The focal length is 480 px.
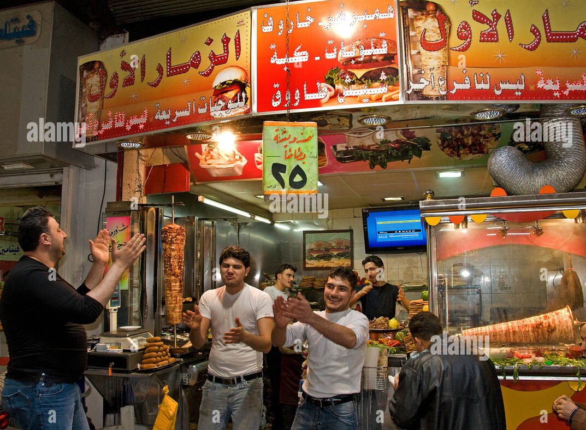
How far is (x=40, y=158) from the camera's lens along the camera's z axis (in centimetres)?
705

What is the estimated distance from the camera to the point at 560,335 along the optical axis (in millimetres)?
5487

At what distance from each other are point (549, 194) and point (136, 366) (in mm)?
5073

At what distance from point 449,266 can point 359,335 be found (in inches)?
95.2

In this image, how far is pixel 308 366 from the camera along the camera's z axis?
4216mm

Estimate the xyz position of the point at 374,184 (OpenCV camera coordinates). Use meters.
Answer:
(1.51, -0.55, 8.86)

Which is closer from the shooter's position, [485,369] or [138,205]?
[485,369]

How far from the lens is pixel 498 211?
5.37m

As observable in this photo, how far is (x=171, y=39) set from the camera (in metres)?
5.80

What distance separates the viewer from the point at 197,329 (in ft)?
15.4

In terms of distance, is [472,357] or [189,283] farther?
[189,283]

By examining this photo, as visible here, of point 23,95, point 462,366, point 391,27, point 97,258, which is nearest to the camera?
point 462,366

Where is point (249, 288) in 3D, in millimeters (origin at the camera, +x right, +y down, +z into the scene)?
(-442, 758, 4883)

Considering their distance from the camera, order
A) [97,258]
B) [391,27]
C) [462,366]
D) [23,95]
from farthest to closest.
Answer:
[23,95], [391,27], [97,258], [462,366]

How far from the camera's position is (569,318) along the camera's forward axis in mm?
5477

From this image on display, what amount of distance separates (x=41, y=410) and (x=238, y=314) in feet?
6.24

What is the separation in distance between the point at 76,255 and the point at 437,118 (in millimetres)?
5729

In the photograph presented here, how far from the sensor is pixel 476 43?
5004 millimetres

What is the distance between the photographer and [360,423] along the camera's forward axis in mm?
5068

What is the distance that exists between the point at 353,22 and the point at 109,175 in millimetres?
4635

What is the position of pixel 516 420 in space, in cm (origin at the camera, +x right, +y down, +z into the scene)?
(234, 215, 490)

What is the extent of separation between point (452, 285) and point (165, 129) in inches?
155

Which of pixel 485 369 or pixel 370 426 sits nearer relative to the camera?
pixel 485 369
